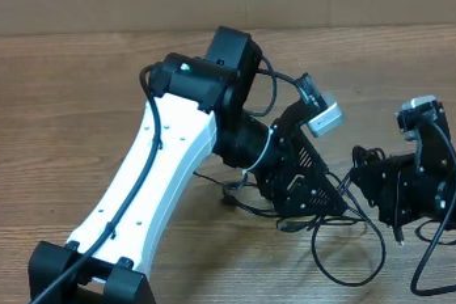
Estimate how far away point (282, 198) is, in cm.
67.4
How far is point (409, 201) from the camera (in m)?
0.65
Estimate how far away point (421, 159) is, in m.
0.66
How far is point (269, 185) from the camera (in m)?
0.67
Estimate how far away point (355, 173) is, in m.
0.73
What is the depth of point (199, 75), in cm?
56.7
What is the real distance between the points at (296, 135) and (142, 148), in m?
0.23
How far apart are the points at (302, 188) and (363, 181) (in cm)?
10.4
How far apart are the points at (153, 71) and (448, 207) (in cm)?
32.6
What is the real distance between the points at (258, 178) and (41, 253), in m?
0.29
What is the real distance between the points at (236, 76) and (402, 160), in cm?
20.6
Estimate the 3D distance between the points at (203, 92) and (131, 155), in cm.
9.2
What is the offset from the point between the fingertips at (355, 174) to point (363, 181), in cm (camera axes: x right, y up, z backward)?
0.8, -0.9, 1.4
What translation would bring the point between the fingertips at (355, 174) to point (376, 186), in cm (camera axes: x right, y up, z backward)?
2.3, -1.6, 1.5
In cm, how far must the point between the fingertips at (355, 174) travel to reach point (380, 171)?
5.8
